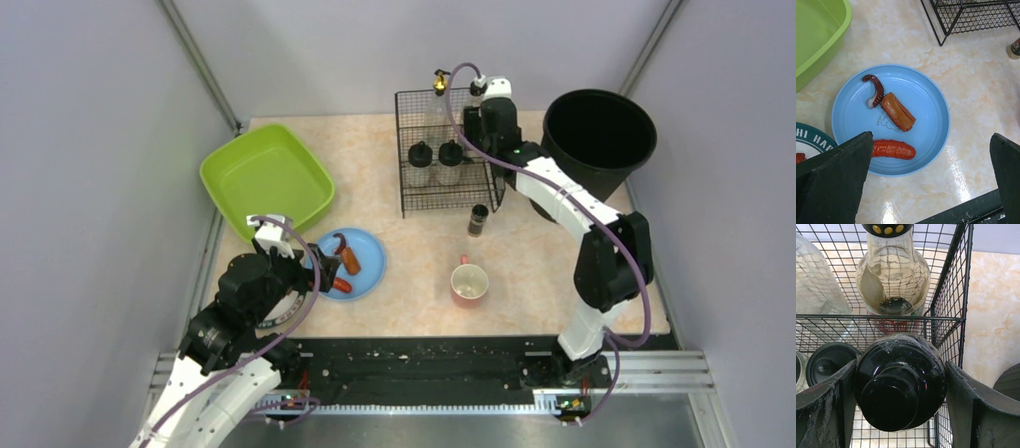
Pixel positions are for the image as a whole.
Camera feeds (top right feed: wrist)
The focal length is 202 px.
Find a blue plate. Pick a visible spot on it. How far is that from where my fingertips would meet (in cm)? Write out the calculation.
Where the fingertips would meet: at (929, 138), depth ≈ 14.9 cm
Blue plate: at (924, 107), depth ≈ 38.6 cm
Ahead = object depth - fingertip depth = 38.6 - 14.9 = 23.7 cm
Right of the fingertips ≈ -1.0 cm
Down from the fingertips ≈ -2.8 cm
Straight-line distance = sqrt(ahead^2 + right^2 + down^2) = sqrt(23.7^2 + (-1.0)^2 + (-2.8)^2) = 23.9 cm
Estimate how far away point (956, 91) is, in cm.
42.2
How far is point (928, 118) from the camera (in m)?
0.382
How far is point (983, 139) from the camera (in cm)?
40.5
